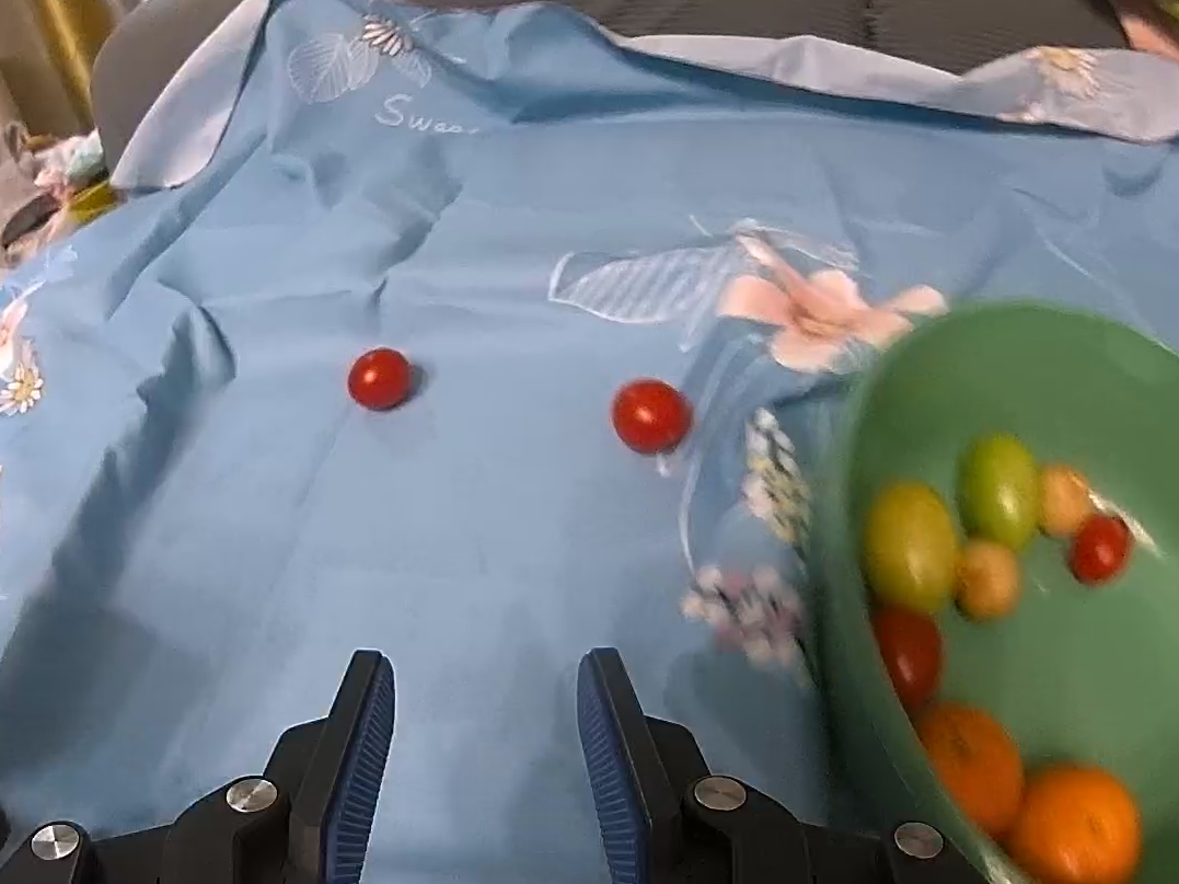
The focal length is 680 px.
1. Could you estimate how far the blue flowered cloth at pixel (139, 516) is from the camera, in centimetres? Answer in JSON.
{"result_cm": 28.1}
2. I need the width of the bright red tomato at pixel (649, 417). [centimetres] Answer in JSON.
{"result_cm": 3.0}
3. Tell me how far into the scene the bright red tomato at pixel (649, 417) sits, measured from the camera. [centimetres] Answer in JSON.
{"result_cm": 24.3}
